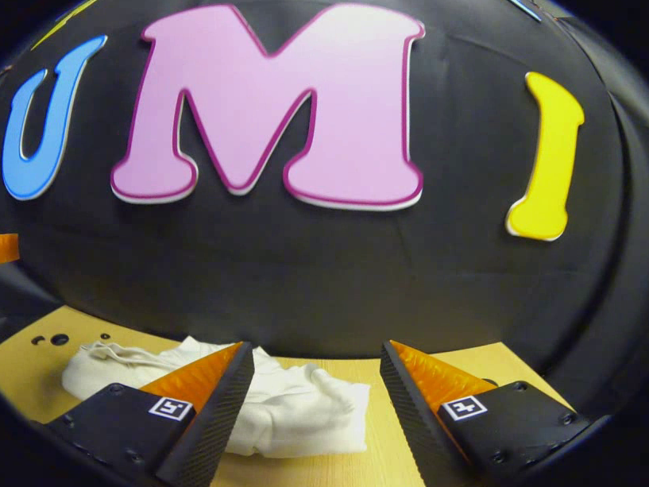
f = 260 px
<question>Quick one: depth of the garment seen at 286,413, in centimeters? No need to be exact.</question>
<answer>28 centimeters.</answer>
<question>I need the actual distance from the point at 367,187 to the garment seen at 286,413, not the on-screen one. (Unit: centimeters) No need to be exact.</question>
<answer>35 centimeters.</answer>
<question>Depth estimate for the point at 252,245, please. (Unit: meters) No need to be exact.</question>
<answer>0.29 meters.</answer>
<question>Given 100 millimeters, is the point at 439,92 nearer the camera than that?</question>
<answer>No.</answer>
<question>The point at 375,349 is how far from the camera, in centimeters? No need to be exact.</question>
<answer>41 centimeters.</answer>
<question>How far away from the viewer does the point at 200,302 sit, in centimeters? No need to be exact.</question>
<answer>33 centimeters.</answer>
